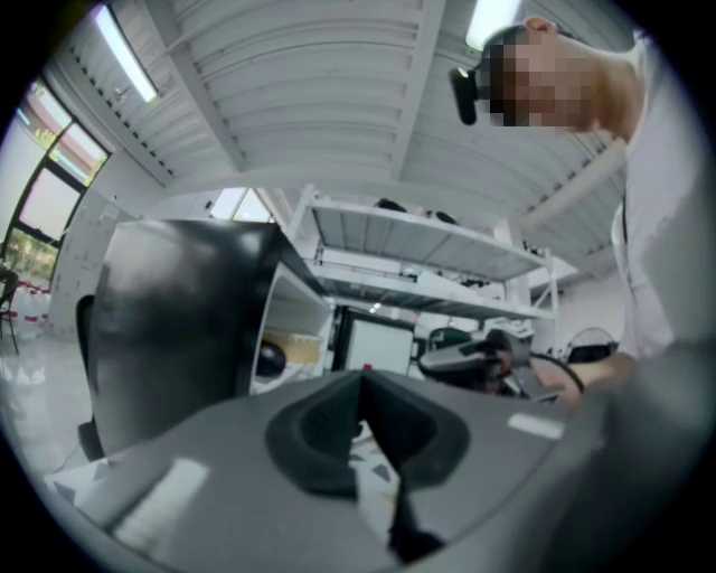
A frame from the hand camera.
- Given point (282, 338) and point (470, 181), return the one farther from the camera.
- point (470, 181)
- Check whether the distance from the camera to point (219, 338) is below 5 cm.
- no
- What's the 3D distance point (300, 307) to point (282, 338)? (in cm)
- 25.3 cm
